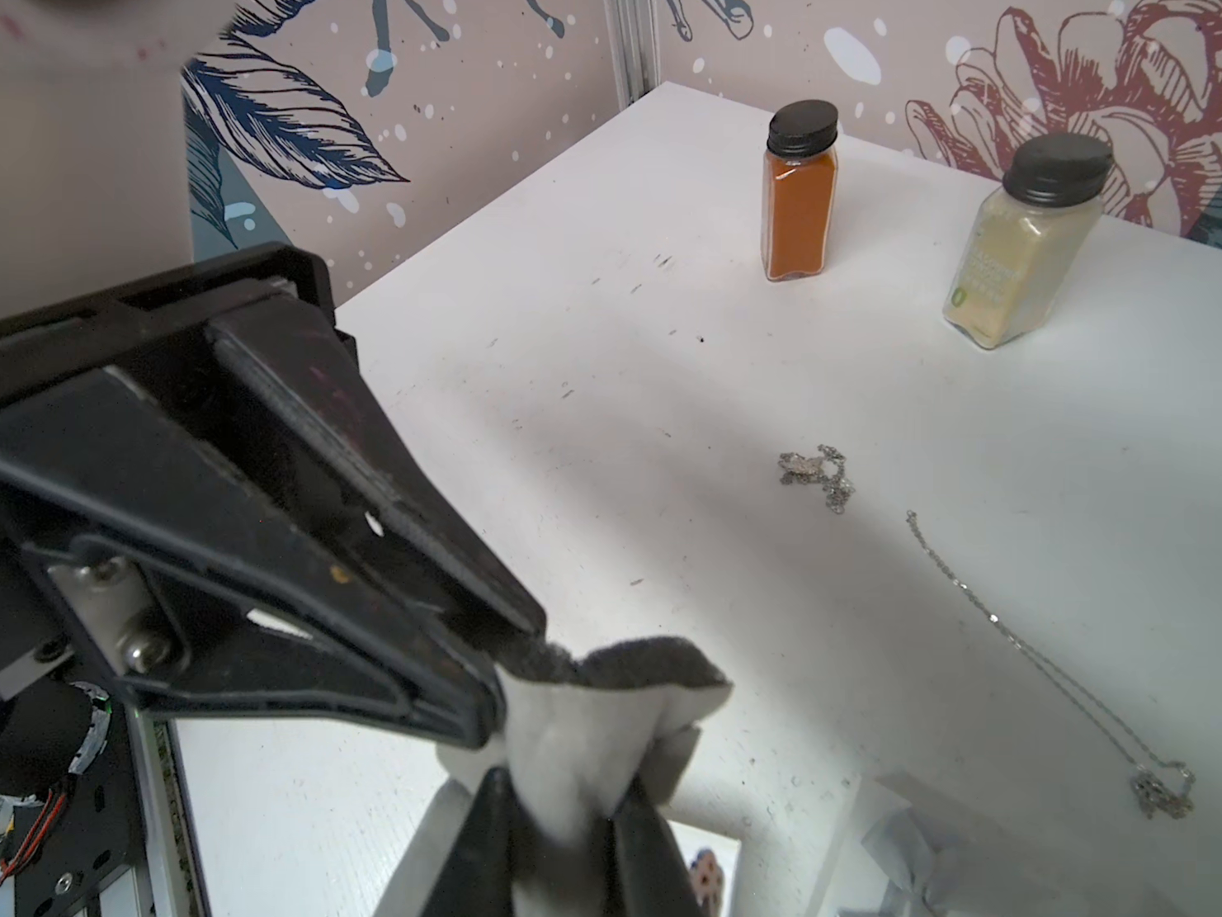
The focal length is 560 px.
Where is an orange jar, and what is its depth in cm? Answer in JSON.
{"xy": [803, 131], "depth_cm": 35.7}
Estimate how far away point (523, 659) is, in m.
0.084
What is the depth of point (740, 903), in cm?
24.6
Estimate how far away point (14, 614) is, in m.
0.099
